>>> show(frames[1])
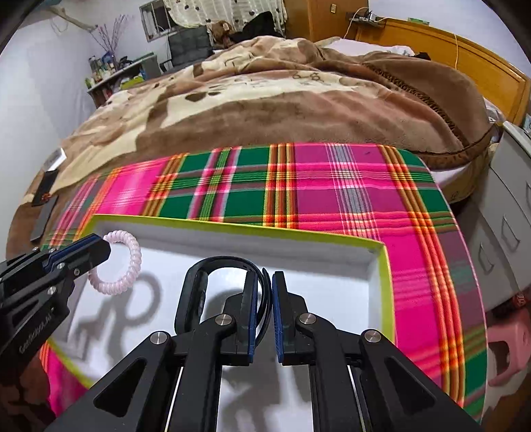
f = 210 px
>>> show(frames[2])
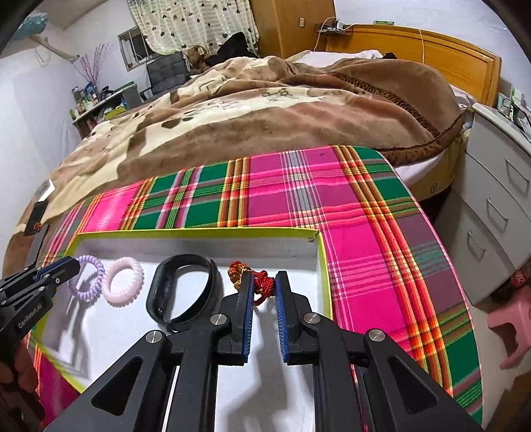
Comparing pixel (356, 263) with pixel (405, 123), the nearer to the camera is pixel (356, 263).
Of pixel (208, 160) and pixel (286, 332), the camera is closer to pixel (286, 332).
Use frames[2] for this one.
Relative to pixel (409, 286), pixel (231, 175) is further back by 12.8 cm.
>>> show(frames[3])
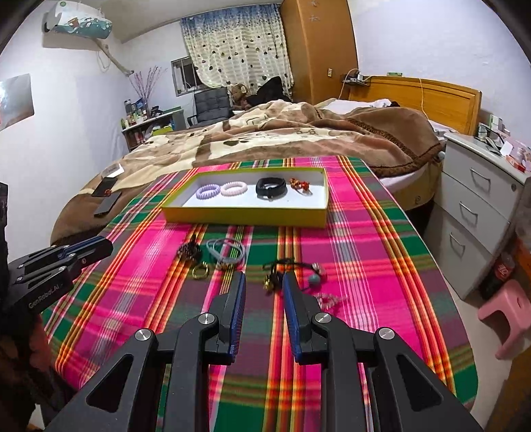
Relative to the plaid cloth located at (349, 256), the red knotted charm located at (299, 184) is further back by 15.5 cm.
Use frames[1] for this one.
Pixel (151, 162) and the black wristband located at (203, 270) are 23.3 cm apart.
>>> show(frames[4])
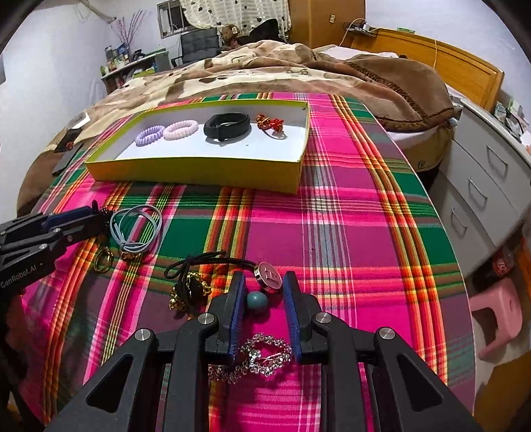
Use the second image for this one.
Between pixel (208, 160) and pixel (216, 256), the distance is 31.1 cm.
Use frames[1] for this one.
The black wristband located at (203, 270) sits 12.4 cm from the camera.
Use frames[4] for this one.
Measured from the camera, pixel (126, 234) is 15.8 cm away.
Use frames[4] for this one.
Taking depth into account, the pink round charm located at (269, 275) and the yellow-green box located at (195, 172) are 11.4 cm apart.
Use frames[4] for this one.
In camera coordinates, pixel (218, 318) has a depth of 7.7 cm.
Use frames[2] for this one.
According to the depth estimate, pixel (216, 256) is 16.4 cm from the camera.
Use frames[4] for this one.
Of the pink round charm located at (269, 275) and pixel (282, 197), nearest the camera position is the pink round charm located at (269, 275).
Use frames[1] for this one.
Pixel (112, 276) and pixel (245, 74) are 87.0 cm apart.
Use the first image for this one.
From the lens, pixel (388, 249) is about 15.4 cm away.
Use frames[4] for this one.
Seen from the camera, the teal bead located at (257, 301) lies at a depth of 11.0 cm.
